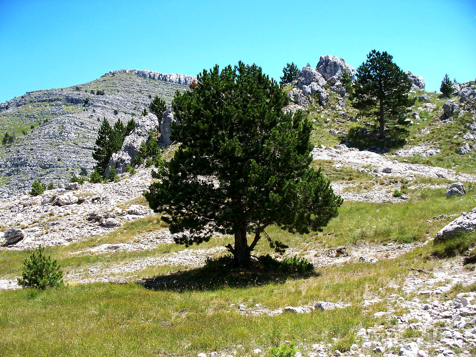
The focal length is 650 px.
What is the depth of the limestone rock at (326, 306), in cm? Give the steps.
Endpoints: (314, 304), (335, 307)
Real size ≈ 35.6 cm
Size in pixels = √((335 - 314)² + (307 - 304)²) = 21 px
Depth = focal length · real size / size in pixels = 650 · 35.6 / 21 = 1101.9 cm
